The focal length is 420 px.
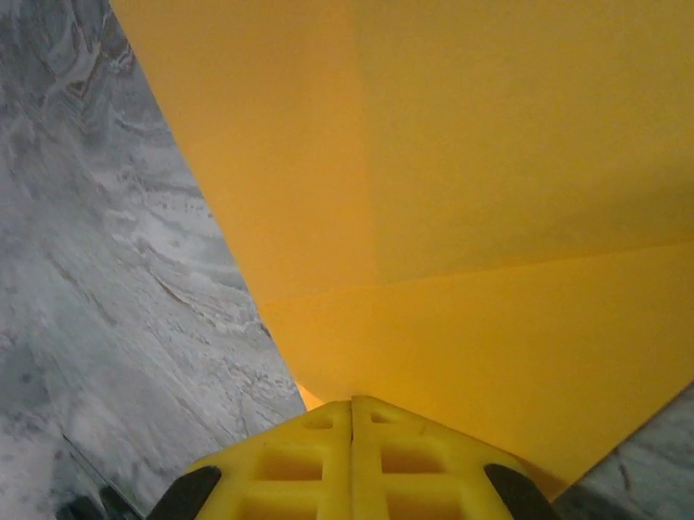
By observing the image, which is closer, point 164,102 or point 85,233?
point 164,102

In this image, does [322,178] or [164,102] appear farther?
[164,102]

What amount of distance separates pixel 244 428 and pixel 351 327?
8.0cm

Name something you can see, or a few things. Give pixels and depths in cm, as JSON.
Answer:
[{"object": "paper", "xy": [455, 194], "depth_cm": 6.1}]

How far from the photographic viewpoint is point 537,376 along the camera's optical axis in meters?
0.061

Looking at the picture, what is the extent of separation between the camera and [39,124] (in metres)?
0.201

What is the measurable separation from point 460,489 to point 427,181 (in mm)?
44

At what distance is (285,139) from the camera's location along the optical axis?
0.270ft

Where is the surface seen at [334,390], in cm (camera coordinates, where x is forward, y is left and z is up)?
(9.5, 0.3, -2.9)

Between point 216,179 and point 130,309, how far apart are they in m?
0.116

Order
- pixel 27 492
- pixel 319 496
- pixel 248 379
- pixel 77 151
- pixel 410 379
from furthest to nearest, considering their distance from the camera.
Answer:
pixel 27 492
pixel 77 151
pixel 248 379
pixel 410 379
pixel 319 496

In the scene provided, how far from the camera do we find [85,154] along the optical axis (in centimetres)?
16.9

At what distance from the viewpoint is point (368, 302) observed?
0.262 feet

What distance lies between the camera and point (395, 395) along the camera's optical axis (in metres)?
0.082

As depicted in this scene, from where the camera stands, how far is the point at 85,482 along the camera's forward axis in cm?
54.0

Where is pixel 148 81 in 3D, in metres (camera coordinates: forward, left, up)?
(0.116, 0.055, 0.049)

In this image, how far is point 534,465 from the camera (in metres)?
0.065
